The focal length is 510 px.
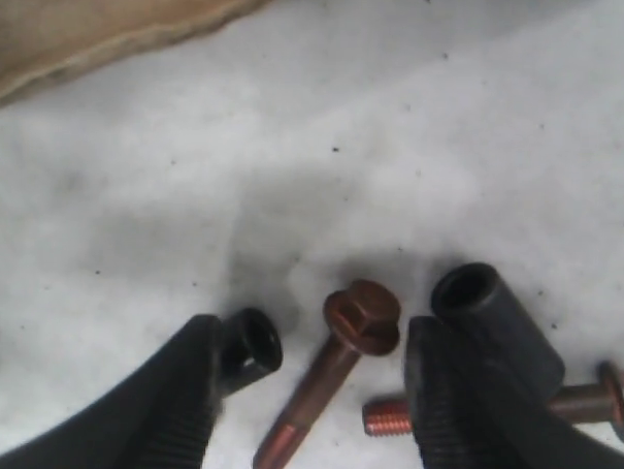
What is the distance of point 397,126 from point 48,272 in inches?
3.86

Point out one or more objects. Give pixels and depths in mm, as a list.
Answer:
- open-mouthed sleeve (498, 320): 120 mm

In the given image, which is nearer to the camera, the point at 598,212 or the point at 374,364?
the point at 598,212

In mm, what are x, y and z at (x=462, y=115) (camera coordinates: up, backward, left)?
(27, -115, -34)

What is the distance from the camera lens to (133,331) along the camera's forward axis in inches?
5.72

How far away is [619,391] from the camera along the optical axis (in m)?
0.14

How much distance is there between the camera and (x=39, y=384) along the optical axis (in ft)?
0.51

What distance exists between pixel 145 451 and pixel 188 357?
1.02 inches

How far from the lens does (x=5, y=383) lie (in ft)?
0.51

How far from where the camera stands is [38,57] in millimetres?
110

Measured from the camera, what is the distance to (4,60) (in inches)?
4.38

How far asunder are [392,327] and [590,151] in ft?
0.21

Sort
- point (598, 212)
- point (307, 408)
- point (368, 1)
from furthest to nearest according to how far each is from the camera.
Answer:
point (307, 408)
point (598, 212)
point (368, 1)

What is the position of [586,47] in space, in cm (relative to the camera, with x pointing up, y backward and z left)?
(4.0, -10.7, -5.9)

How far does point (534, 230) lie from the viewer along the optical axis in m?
0.13

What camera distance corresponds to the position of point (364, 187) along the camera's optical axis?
12.3cm

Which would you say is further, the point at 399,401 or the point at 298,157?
the point at 399,401

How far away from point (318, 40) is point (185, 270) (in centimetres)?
6.8
